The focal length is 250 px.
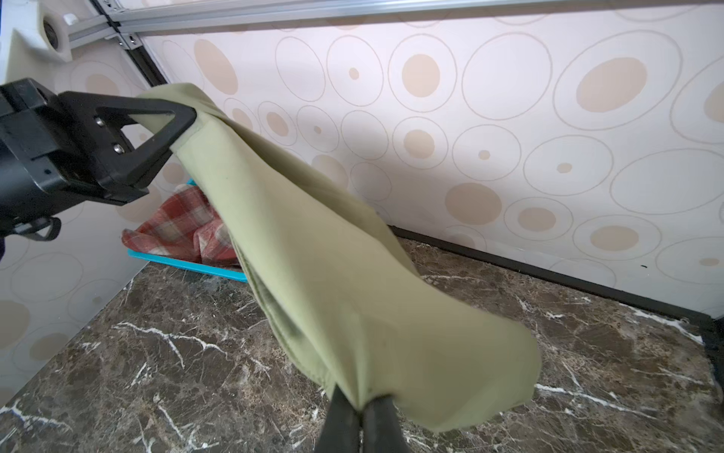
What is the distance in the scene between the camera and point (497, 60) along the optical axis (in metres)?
0.319

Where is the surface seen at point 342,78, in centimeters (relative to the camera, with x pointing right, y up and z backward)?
(-3.4, 23.4, -43.2)

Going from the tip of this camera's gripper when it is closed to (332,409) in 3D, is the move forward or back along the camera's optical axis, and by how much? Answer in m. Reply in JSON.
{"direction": "back", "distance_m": 0.027}

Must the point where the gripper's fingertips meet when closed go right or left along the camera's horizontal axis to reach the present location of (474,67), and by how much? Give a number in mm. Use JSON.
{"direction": "right", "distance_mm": 150}

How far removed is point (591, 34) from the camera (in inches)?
10.54

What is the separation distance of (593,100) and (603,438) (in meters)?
0.418

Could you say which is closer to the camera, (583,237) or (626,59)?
(626,59)

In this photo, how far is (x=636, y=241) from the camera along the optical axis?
1.317ft

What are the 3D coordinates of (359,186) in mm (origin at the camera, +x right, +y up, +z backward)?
(-6, 87, -613)

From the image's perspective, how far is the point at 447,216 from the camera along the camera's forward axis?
553mm

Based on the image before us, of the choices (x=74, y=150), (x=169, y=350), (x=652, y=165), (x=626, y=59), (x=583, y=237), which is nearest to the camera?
(x=74, y=150)

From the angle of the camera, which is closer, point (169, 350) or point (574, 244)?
point (574, 244)

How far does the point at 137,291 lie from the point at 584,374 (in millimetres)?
921

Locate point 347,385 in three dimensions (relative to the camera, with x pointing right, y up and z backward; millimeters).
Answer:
(-4, -45, -75)

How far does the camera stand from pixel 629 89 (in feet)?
0.931

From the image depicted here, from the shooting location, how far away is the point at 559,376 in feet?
1.288

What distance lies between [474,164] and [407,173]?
0.131m

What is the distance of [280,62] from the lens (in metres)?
0.462

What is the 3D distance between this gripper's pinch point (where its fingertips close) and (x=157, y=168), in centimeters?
24.4

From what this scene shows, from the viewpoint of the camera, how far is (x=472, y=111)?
37.7cm

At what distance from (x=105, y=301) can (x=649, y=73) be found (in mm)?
1093

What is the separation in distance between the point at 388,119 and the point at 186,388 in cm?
58.7

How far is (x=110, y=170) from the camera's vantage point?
18.7 centimetres

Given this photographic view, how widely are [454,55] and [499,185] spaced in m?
0.217

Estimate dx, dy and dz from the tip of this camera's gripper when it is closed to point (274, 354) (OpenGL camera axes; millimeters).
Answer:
(-164, -177, -383)

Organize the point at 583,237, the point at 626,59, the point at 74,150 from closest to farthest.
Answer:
the point at 74,150
the point at 626,59
the point at 583,237

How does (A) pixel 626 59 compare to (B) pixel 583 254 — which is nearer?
(A) pixel 626 59
